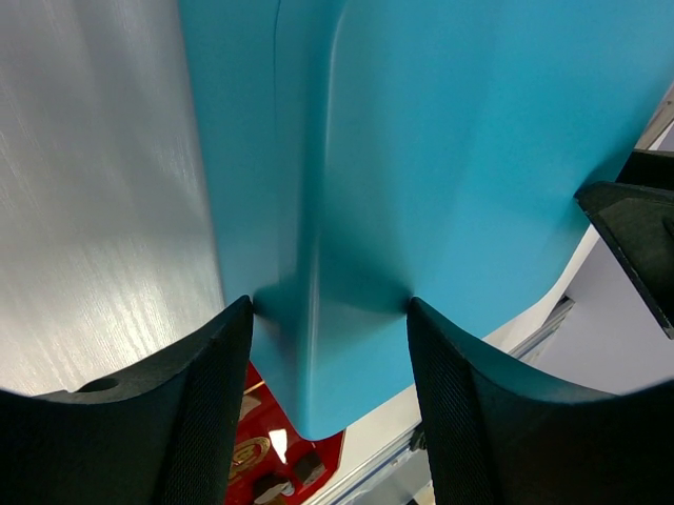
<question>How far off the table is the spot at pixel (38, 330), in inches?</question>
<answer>0.0 in</answer>
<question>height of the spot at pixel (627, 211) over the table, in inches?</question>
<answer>3.4 in</answer>
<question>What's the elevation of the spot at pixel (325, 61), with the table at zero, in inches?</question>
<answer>2.4 in</answer>
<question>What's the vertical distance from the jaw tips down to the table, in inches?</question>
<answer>1.9 in</answer>
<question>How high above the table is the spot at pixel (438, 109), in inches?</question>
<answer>2.5 in</answer>
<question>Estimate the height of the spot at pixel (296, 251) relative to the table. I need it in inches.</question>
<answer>2.3 in</answer>
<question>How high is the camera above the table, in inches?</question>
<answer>4.9 in</answer>
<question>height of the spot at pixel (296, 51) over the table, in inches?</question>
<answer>2.2 in</answer>
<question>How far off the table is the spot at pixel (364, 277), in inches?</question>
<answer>2.5 in</answer>
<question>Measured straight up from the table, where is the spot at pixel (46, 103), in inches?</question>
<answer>0.0 in</answer>
